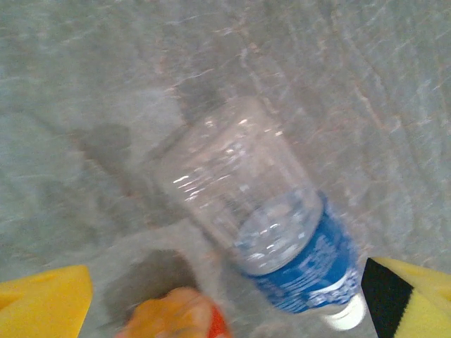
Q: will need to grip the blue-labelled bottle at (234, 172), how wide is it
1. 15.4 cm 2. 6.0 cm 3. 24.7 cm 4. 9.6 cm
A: 2
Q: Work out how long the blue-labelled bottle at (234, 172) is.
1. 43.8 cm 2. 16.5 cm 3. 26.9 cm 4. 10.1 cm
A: 2
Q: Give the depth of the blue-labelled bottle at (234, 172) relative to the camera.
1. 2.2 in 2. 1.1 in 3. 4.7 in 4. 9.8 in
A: 3
